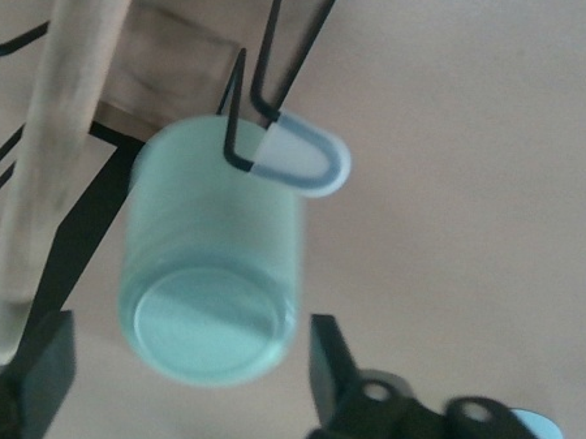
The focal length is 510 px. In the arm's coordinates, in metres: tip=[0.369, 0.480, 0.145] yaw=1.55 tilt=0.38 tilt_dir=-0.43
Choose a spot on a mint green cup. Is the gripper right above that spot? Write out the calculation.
Mint green cup: at (209, 295)
Spot straight below the gripper: (196, 328)
Offset right in the image ≈ 0.004 m
Offset up in the image ≈ 0.014 m
Image right, in the arm's axes = (cos(yaw), sin(yaw)) = (cos(1.55), sin(1.55)) = (0.021, 1.000)
Image up, in the arm's axes = (-sin(yaw), cos(yaw)) = (-1.000, 0.021)
Move = offset right * image right + offset up * image up = 0.004 * (0.021, 1.000) + 0.014 * (-1.000, 0.021) = (-0.014, 0.004) m
New position = tip + move = (0.369, 0.480) + (-0.014, 0.004) = (0.355, 0.484) m
Distance to move = sqrt((-0.014)^2 + 0.004^2) = 0.015 m
Lined up (within 0.02 m)? 0.015 < 0.02, so yes
